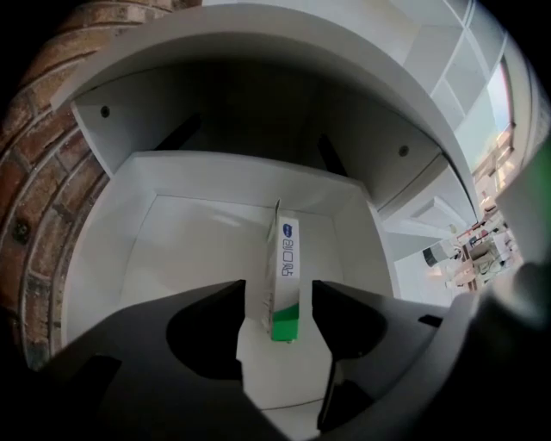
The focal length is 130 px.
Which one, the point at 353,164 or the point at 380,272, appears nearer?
the point at 380,272

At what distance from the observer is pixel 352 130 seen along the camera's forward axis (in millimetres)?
189

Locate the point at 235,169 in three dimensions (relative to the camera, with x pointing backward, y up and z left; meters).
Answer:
(-0.154, 0.063, 0.052)

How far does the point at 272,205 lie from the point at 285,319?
0.516ft

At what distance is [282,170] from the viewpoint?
0.515ft

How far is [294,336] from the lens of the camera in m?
0.071

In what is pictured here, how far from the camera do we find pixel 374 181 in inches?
6.25

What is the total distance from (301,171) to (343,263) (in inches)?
5.77

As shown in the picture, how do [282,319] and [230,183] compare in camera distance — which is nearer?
[282,319]

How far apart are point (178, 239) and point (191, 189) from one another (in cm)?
7.6

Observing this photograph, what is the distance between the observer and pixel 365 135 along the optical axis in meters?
0.164

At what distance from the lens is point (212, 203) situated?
0.189m

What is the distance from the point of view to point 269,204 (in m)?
0.202

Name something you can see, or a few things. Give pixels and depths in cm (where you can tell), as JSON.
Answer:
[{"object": "small box", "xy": [287, 257], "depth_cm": 9.4}, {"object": "open drawer", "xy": [113, 251]}]

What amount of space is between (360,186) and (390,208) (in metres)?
0.052

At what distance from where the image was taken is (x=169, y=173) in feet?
0.478

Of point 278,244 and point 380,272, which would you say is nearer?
point 278,244

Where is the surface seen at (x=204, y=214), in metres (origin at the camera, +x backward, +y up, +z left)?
(-0.179, 0.008, 0.108)
